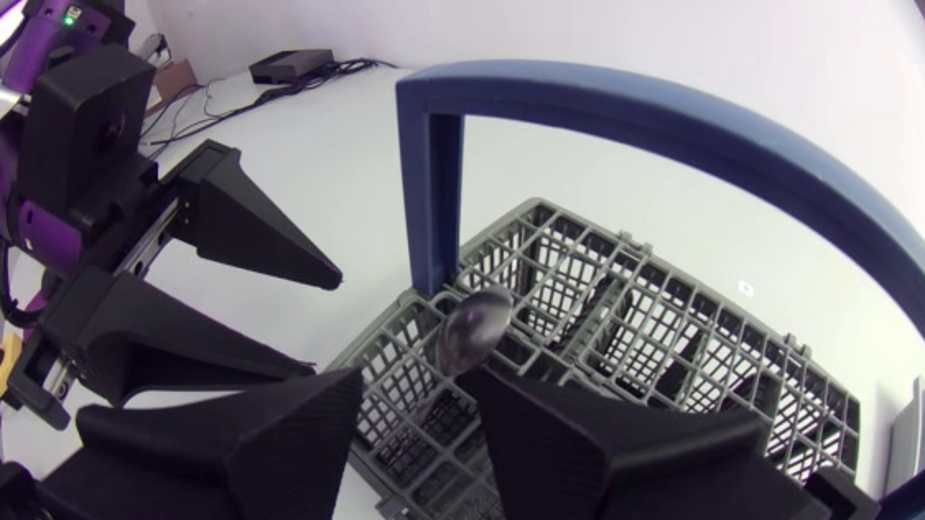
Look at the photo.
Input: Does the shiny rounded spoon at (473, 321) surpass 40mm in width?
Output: No
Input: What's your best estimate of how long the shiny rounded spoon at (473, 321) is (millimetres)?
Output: 40
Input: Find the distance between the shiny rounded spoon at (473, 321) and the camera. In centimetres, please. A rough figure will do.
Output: 14
